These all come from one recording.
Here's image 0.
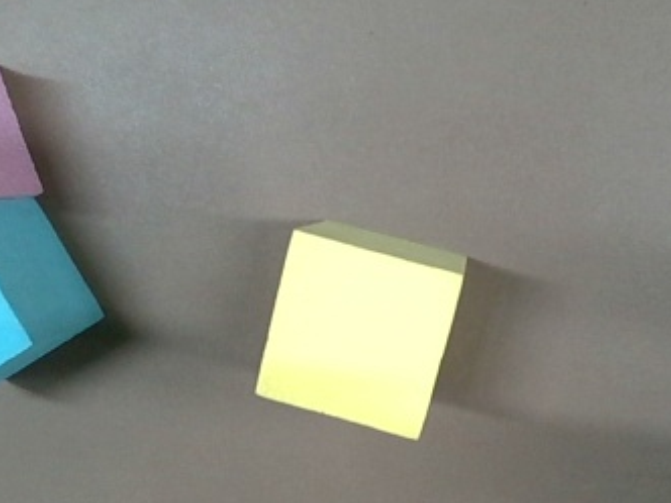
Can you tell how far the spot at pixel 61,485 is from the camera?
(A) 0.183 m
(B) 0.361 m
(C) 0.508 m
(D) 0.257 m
B
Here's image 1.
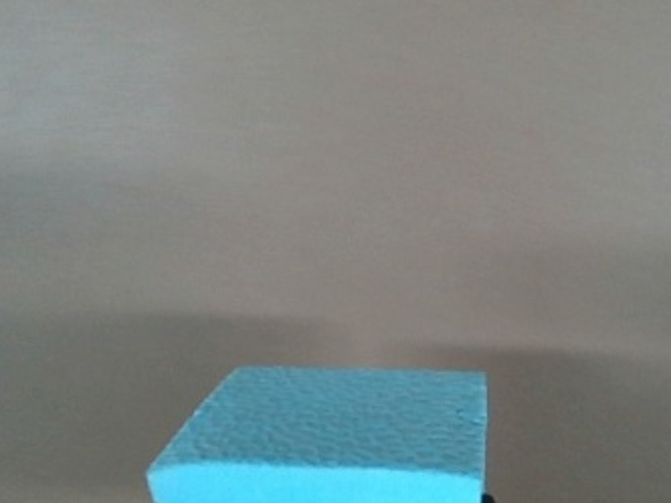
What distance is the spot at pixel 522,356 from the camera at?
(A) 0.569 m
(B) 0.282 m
B
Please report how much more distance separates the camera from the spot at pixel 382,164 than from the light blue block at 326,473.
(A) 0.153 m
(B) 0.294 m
A
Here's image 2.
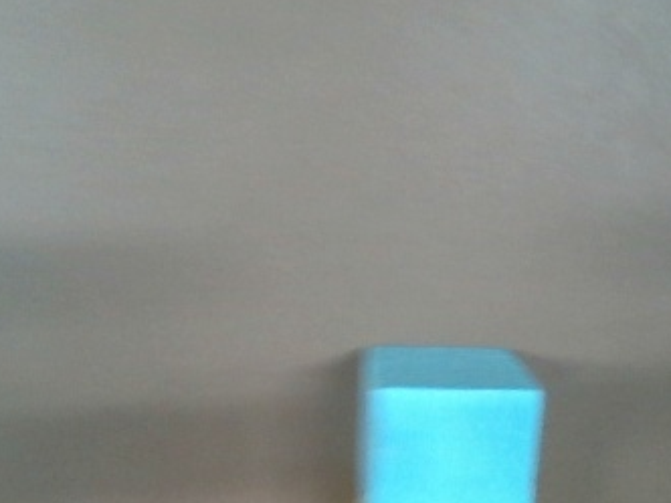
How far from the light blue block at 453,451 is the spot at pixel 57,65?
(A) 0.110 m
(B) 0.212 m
B
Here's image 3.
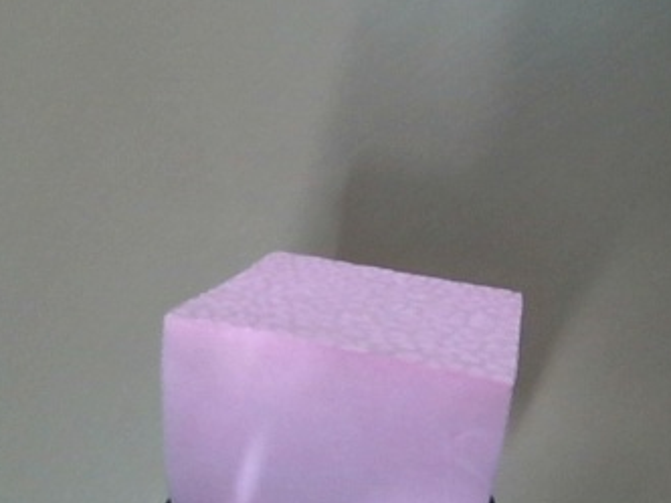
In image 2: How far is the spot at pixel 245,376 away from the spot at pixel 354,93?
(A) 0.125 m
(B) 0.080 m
A
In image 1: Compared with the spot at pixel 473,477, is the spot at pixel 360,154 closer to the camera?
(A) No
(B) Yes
A
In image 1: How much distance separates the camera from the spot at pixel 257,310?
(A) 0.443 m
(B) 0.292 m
B
